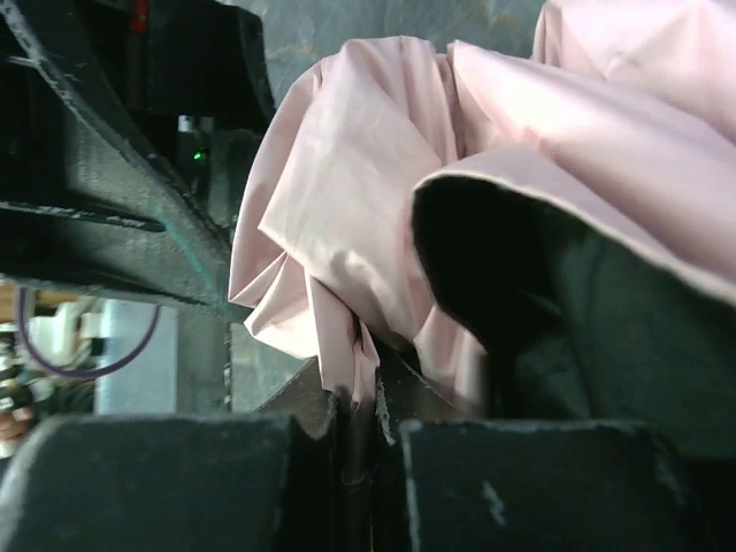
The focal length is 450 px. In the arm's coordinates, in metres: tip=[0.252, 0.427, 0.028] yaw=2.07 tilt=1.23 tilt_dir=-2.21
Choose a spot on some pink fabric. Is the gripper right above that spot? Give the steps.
Pink fabric: pixel (610, 127)
Going straight down, the gripper lands at: (359, 330)
Offset right in the image: about 0.080 m
Offset up in the image: about 0.043 m
Image right, in the arm's axes = (cos(yaw), sin(yaw)) = (cos(2.07), sin(2.07)) = (-0.479, 0.878)
Image up, in the arm's axes = (-sin(yaw), cos(yaw)) = (-0.878, -0.479)
Move = offset right * image right + offset up * image up = 0.080 * (-0.479, 0.878) + 0.043 * (-0.878, -0.479) = (-0.076, 0.050) m
Goal = tip + move = (0.252, 0.427) + (-0.076, 0.050) = (0.176, 0.477) m
Length of the move = sqrt((-0.076)^2 + 0.050^2) = 0.091 m
Lined up (within 0.02 m)? 0.091 >= 0.02, so no
